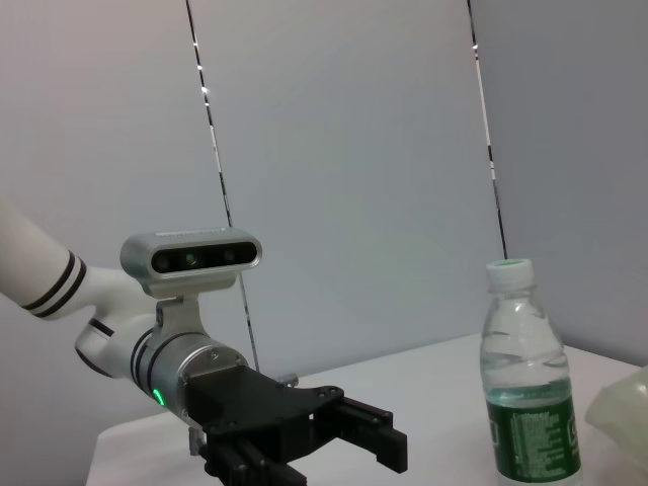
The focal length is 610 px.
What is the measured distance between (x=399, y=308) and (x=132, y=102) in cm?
46.5

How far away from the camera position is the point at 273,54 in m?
0.838

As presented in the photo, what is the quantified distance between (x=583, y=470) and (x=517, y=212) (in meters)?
0.466

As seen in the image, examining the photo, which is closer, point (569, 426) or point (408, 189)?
point (569, 426)

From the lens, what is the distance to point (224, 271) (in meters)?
0.410

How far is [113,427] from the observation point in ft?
2.551

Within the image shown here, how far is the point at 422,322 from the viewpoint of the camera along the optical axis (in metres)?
0.914

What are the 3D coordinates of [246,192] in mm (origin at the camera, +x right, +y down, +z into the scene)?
(-116, -71, 839)

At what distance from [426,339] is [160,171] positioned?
0.451 metres

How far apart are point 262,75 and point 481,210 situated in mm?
376

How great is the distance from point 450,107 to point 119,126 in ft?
1.515

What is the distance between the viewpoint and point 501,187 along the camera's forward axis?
3.001 feet

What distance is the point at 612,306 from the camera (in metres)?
0.736

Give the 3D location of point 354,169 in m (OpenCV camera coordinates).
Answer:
(0.034, -0.107, 0.874)

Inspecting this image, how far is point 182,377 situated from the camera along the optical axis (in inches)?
15.24

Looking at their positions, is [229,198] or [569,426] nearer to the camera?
[569,426]

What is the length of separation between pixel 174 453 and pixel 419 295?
1.367ft

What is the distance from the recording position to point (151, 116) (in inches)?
31.68

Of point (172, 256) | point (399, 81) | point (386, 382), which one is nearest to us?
point (172, 256)

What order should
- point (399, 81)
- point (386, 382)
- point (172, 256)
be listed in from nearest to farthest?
point (172, 256) → point (386, 382) → point (399, 81)

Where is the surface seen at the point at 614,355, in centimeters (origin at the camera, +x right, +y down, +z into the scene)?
(34.3, 13.5, 75.1)

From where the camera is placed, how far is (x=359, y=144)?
874 millimetres

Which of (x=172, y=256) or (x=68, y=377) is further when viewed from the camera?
(x=68, y=377)
